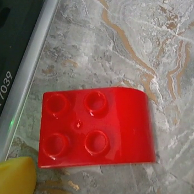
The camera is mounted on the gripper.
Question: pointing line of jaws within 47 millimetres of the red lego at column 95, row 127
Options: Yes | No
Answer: Yes

